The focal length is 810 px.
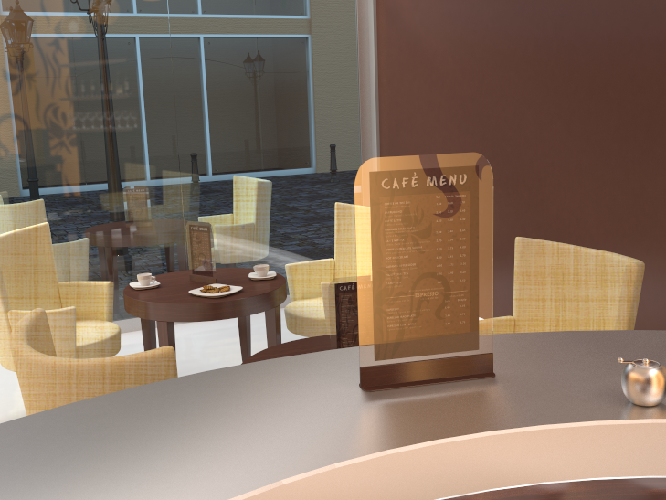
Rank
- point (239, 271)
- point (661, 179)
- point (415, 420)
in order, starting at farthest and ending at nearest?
point (239, 271)
point (661, 179)
point (415, 420)

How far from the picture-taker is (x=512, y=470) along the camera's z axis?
1271mm

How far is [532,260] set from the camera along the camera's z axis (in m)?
3.47

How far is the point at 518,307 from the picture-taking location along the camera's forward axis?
3.49 meters

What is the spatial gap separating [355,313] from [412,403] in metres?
1.47

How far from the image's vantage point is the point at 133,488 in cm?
111

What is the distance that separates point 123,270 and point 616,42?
3666 millimetres

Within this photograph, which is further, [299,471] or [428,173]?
[428,173]

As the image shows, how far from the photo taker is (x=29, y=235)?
4.48 metres

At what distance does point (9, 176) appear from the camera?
549 centimetres

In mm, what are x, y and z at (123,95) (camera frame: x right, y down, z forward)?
(-1487, -1097, 5766)

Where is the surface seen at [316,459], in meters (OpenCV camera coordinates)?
(-0.02, 0.31, 1.18)

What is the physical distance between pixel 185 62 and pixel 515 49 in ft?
7.84

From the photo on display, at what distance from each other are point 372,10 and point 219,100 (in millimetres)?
1455

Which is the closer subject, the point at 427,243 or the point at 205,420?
the point at 205,420

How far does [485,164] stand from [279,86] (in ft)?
16.5

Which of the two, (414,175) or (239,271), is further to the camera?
(239,271)

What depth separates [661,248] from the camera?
4041 millimetres

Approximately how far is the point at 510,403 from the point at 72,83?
194 inches

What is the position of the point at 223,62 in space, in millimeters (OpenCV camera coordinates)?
(-818, -1397, 6065)

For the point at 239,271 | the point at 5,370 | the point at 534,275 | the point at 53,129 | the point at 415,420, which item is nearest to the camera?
the point at 415,420

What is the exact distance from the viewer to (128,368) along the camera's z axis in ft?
6.65

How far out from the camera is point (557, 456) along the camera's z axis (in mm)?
1280
